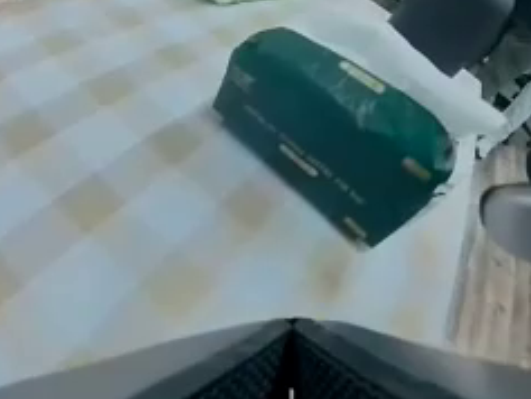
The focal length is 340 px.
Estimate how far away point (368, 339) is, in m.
0.088
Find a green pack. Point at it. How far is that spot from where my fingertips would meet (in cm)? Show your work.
Where the fingertips would meet: at (316, 311), depth ≈ 11.0 cm
Green pack: at (366, 153), depth ≈ 20.2 cm
Ahead = object depth − fingertip depth = 20.2 − 11.0 = 9.2 cm
Right of the fingertips ≈ 3.6 cm
Down from the fingertips ≈ -5.5 cm
Straight-line distance = √(ahead² + right² + down²) = √(9.2² + 3.6² + (-5.5)²) = 11.3 cm
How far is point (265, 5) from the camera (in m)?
0.416
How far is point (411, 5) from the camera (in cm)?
43.4
